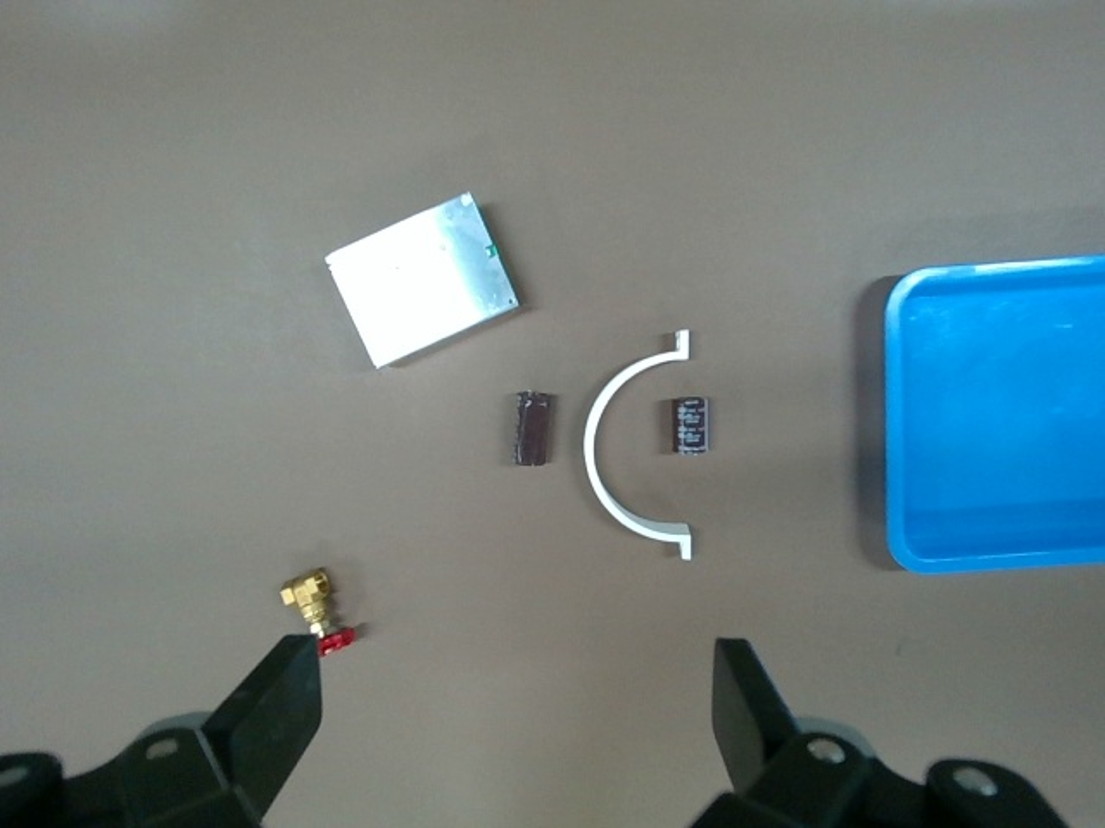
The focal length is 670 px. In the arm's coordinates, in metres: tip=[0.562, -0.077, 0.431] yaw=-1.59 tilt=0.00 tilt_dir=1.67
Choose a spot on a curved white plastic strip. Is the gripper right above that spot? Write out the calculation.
Curved white plastic strip: at (674, 533)
Going straight down, the gripper lands at: (548, 448)
Gap right in the picture ≈ 0.108 m
Gap up in the picture ≈ -0.074 m
Picture right, in the arm's axes = (cos(yaw), sin(yaw)) = (cos(-1.59), sin(-1.59)) = (-0.019, -1.000)
Picture up, in the arm's axes = (-sin(yaw), cos(yaw)) = (1.000, -0.019)
Move = gap right × picture right + gap up × picture up = 0.108 × (-0.019, -1.000) + (-0.074) × (1.000, -0.019) = (-0.076, -0.107) m
New position = tip + move = (0.562, -0.077) + (-0.076, -0.107) = (0.486, -0.184) m
Length of the move = √((-0.076)² + (-0.107)²) = 0.131 m
Lined up (within 0.02 m)? 0.131 ≥ 0.02, so no
